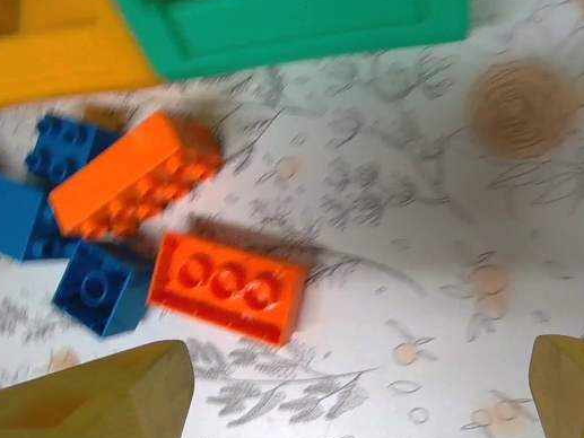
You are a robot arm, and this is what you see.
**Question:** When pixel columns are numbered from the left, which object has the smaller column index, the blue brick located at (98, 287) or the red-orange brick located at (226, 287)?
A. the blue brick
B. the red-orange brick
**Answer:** A. the blue brick

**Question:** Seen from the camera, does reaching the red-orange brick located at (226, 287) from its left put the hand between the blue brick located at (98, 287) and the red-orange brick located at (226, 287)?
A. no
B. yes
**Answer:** B. yes

